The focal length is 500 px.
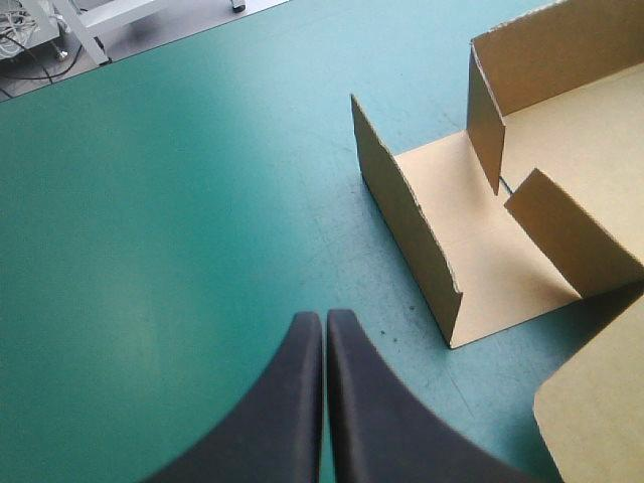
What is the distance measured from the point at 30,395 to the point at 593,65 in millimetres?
545

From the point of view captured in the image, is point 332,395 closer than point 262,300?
Yes

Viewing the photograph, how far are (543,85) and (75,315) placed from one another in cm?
45.2

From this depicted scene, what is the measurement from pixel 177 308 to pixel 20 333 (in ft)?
0.45

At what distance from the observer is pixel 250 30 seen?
587 millimetres

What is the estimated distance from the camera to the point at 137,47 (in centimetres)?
151.5

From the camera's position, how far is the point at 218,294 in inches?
16.29

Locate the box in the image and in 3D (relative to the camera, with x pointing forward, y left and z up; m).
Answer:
[564,151], at (0.432, -0.211, 0.056)

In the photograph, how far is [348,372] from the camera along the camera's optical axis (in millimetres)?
87

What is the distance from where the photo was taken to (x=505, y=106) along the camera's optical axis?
453 mm

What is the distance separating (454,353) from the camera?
361 mm

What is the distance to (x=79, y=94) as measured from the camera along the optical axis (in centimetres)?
57.1

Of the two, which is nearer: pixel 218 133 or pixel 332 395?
pixel 332 395

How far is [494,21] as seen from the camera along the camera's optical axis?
0.53m

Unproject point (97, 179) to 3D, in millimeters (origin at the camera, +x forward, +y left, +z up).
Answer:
(501, 221, 37)

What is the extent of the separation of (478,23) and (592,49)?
0.14 m

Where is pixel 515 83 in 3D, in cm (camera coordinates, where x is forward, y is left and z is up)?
(43.2, -17.0, 11.6)
